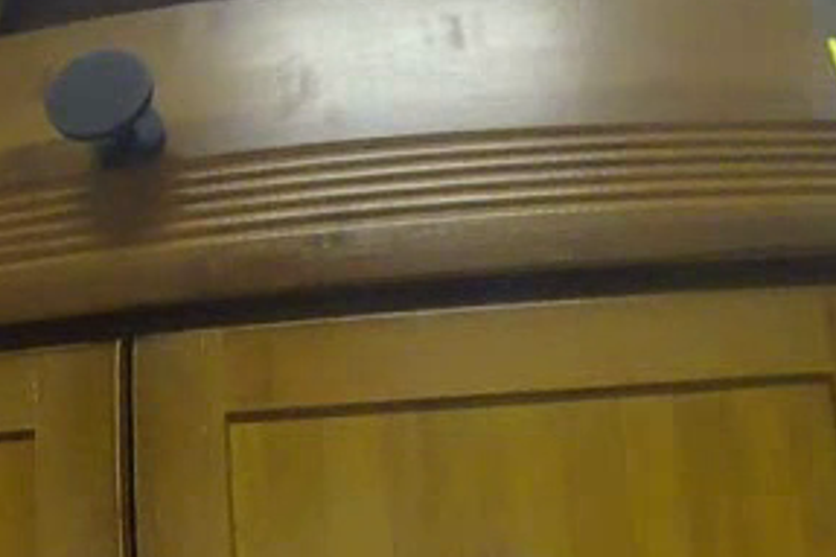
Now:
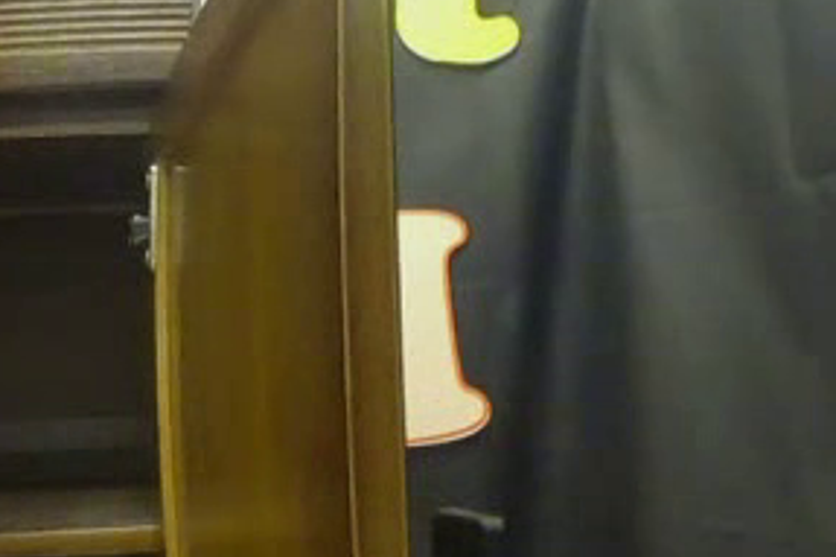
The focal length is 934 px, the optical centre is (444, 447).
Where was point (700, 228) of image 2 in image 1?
out of view
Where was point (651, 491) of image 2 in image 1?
out of view
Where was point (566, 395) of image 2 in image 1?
out of view
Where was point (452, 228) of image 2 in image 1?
out of view
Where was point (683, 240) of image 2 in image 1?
out of view
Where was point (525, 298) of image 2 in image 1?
out of view
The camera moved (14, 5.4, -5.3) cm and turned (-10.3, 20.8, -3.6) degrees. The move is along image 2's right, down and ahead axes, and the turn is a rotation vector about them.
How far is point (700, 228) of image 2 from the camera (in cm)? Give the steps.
Same point in image 1: out of view, so can't triangulate
Depth ≈ 86.2 cm
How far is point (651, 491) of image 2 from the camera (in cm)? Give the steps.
Same point in image 1: out of view, so can't triangulate
Depth ≈ 91.3 cm
